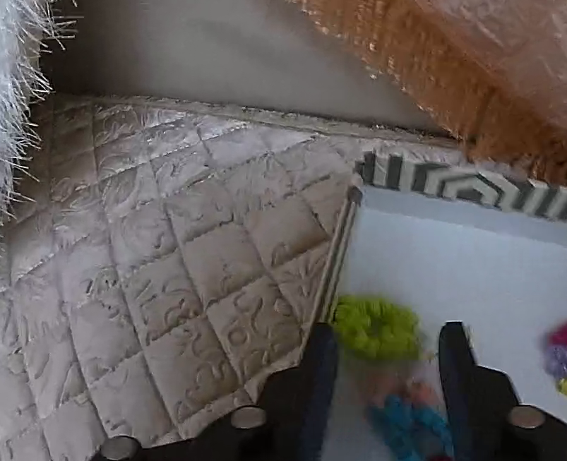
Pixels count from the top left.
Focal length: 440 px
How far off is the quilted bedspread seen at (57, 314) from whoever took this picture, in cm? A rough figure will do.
18
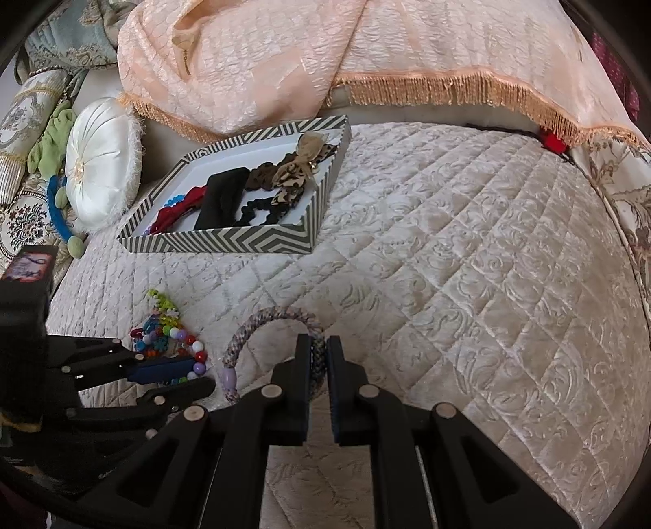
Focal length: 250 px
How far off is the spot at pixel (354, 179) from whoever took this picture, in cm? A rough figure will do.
26
